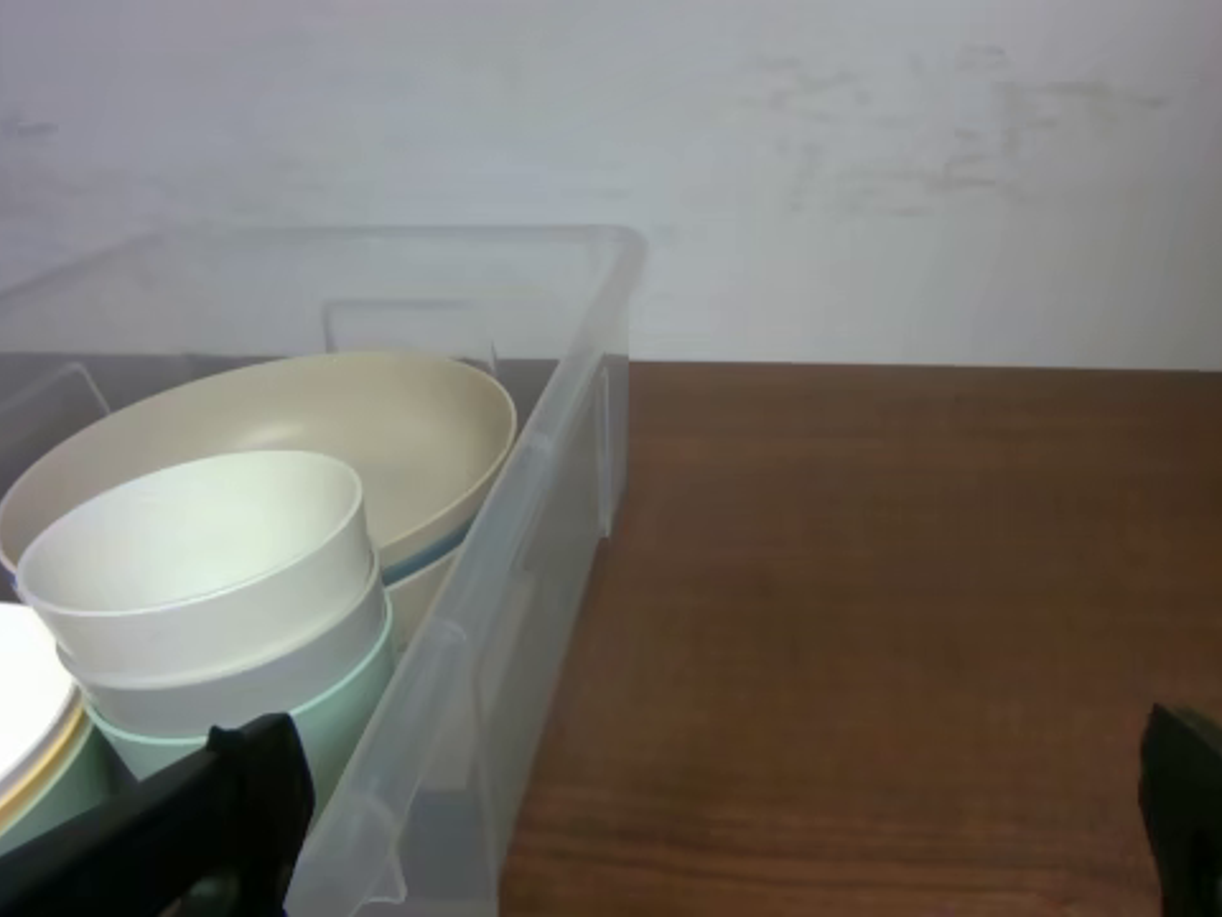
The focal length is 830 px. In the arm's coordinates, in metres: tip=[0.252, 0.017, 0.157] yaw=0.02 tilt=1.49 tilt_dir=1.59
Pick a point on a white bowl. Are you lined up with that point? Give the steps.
White bowl: pixel (210, 561)
Going straight down, the gripper lands: below the image
Gap right in the image: about -0.162 m
Gap up in the image: about 0.149 m
Image right, in the arm's axes = (cos(yaw), sin(yaw)) = (cos(0.02), sin(0.02)) = (1.000, 0.020)
Image up, in the arm's axes = (-sin(yaw), cos(yaw)) = (-0.020, 1.000)
Move = gap right * image right + gap up * image up = -0.162 * (1.000, 0.020) + 0.149 * (-0.020, 1.000) = (-0.165, 0.146) m
Goal = tip + move = (0.252, 0.017) + (-0.165, 0.146) = (0.087, 0.163) m
Distance to move = sqrt((-0.165)^2 + 0.146^2) = 0.220 m
Lined up (within 0.02 m)? 0.220 >= 0.02, so no
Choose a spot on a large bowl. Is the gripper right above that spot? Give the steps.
Large bowl: pixel (400, 411)
Going straight down, the gripper lands: below the image
Gap right in the image: about -0.160 m
Gap up in the image: about 0.319 m
Image right, in the arm's axes = (cos(yaw), sin(yaw)) = (cos(0.02), sin(0.02)) = (1.000, 0.020)
Image up, in the arm's axes = (-sin(yaw), cos(yaw)) = (-0.020, 1.000)
Move = gap right * image right + gap up * image up = -0.160 * (1.000, 0.020) + 0.319 * (-0.020, 1.000) = (-0.166, 0.316) m
Goal = tip + move = (0.252, 0.017) + (-0.166, 0.316) = (0.086, 0.333) m
Distance to move = sqrt((-0.166)^2 + 0.316^2) = 0.357 m
Lined up (within 0.02 m)? 0.357 >= 0.02, so no
